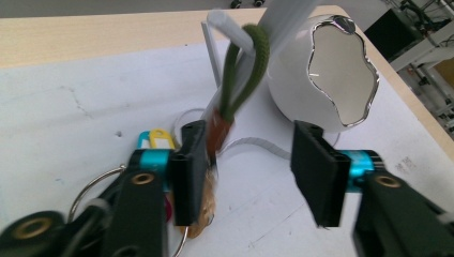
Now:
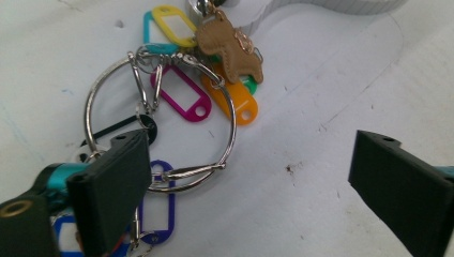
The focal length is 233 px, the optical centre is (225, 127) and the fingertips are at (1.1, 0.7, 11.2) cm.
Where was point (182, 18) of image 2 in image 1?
[168, 142]
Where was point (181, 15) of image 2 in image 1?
[169, 140]
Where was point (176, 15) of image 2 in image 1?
[165, 139]
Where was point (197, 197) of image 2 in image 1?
out of view
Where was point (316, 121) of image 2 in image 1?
[247, 238]
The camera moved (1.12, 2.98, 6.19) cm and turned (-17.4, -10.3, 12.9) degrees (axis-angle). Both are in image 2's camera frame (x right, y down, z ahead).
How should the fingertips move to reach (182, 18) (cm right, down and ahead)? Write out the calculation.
Match in image 1: (168, 142)
Lens distortion: small
Without the rotation = (168, 142) rotated by (17.4, 10.3, -12.9) degrees = (207, 79)
Shift in y = 79 - 18 = 61 px
Pixels from centre = 79 - 127 = -48 px
Depth = (focal length * move down - pixels from centre * move ahead) / shift = (233 * 2.98 - (-48) * 6.19) / 61 = (694.34 - (-297.12)) / 61 = 991.46 / 61 = 16.3 cm
Right of the camera = (x - centre x) * depth / focal length = (182 - 225) * 16.3 / 233 = -3.0 cm
Down from the camera = (y - centre y) * depth / focal length = (18 - 127) * 16.3 / 233 = -7.6 cm
From the fingertips = (right, down, depth) - fingertips = (-3.0, -7.6, 16.3) - (1.1, 0.7, 11.2) = (-4.1, -8.3, 5.1) cm
Between the fingers? no
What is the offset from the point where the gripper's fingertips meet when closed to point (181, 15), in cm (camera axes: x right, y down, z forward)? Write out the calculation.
Match in image 1: (169, 140)
Lens distortion: small
Without the rotation = (169, 140) rotated by (17.4, 10.3, -12.9) degrees = (207, 77)
Shift in y = 77 - 15 = 62 px
Pixels from centre = 77 - 127 = -50 px
Depth = (focal length * move down - pixels from centre * move ahead) / shift = (233 * 2.98 - (-50) * 6.19) / 62 = (694.34 - (-309.5)) / 62 = 1003.84 / 62 = 16.2 cm
Right of the camera = (x - centre x) * depth / focal length = (181 - 225) * 16.2 / 233 = -3.1 cm
Down from the camera = (y - centre y) * depth / focal length = (15 - 127) * 16.2 / 233 = -7.8 cm
From the fingertips = (right, down, depth) - fingertips = (-3.1, -7.8, 16.2) - (1.1, 0.7, 11.2) = (-4.2, -8.5, 5.0) cm
Between the fingers? no
